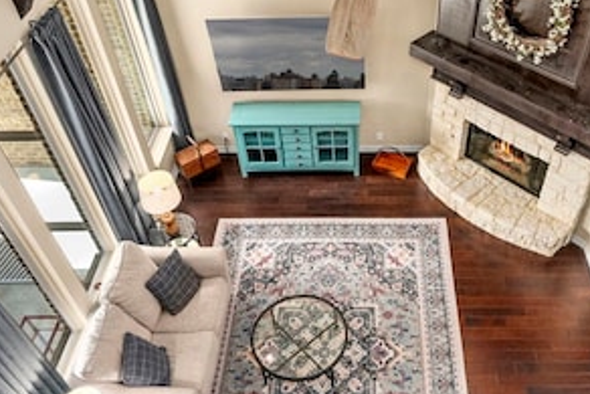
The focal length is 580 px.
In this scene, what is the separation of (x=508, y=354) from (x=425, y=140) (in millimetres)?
3013

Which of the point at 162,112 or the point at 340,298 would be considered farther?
the point at 162,112

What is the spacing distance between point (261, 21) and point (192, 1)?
0.74m

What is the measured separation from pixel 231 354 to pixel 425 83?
3.69 meters

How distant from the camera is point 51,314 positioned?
203 inches

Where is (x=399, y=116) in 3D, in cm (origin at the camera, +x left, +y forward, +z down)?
(-130, 694, -99)

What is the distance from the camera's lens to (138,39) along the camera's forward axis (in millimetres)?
6462

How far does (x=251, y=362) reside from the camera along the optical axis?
5266 millimetres

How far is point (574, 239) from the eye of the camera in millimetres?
5848

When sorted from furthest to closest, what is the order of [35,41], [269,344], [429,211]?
[429,211]
[269,344]
[35,41]

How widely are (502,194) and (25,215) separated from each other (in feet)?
15.1

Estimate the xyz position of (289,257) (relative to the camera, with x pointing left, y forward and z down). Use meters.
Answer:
(0.03, 6.15, 0.64)

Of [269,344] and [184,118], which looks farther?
[184,118]

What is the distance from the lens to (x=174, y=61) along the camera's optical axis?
676 cm

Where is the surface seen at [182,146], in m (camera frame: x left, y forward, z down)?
(1.36, 7.39, -0.63)

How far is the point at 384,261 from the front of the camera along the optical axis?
236 inches

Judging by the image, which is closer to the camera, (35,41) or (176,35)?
(35,41)

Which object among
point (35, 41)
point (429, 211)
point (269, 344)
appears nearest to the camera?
point (35, 41)

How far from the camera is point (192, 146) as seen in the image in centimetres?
729

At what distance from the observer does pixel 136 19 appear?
20.5 feet

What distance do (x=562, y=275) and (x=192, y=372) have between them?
3711 millimetres

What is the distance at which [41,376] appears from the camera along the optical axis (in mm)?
4215

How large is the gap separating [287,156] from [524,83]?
2865 millimetres
